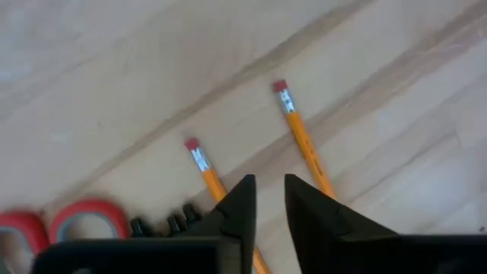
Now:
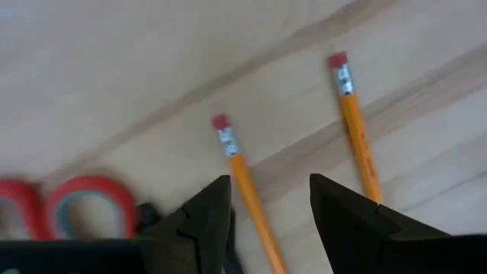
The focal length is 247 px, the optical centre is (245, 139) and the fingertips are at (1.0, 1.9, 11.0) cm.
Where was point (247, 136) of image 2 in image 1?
[215, 152]
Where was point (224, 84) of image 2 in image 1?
[193, 113]
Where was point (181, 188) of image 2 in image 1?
[164, 201]
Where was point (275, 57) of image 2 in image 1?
[230, 88]
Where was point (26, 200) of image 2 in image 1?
[30, 227]
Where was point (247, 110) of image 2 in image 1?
[213, 132]
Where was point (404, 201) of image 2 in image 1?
[349, 193]
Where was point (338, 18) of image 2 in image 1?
[275, 54]
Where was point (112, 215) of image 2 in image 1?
[108, 231]
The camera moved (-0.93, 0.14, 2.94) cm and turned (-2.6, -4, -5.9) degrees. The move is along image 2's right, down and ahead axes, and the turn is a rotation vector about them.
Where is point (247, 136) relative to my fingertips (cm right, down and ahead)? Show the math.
In image 1: (215, 152)
Lens distortion: small
With the camera's turn undone = (215, 152) rotated by (2.6, 4, 5.9) degrees = (232, 139)
Shift in x = 232 - 247 = -15 px
Pixels from centre = 232 - 245 = -13 px
Depth = (focal length * move right - pixels from centre * move ahead) / shift = (247 * (-0.93) - (-13) * 2.94) / (-15) = (-229.71 - (-38.22)) / (-15) = -191.49 / (-15) = 12.8 cm
Right of the camera = (x - centre x) * depth / focal length = (247 - 245) * 12.8 / 247 = 0.1 cm
Down from the camera = (y - centre y) * depth / focal length = (136 - 139) * 12.8 / 247 = -0.2 cm
Offset = (right, down, depth) - fingertips = (0.1, -0.2, 12.8) - (1.0, 1.9, 11.0) = (-0.9, -2.1, 1.8) cm
Between the fingers? no
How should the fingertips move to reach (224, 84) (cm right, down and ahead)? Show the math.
In image 1: (193, 113)
Lens distortion: small
With the camera's turn undone = (193, 113) rotated by (2.6, 4, 5.9) degrees = (214, 98)
Shift in y = 98 - 84 = 14 px
Pixels from centre = 98 - 139 = -41 px
Depth = (focal length * move down - pixels from centre * move ahead) / shift = (247 * 0.14 - (-41) * 2.94) / 14 = (34.58 - (-120.54)) / 14 = 155.12 / 14 = 11.1 cm
Right of the camera = (x - centre x) * depth / focal length = (224 - 245) * 11.1 / 247 = -0.9 cm
Down from the camera = (y - centre y) * depth / focal length = (84 - 139) * 11.1 / 247 = -2.5 cm
Offset = (right, down, depth) - fingertips = (-0.9, -2.5, 11.1) - (1.0, 1.9, 11.0) = (-1.9, -4.4, 0.1) cm
Between the fingers? no
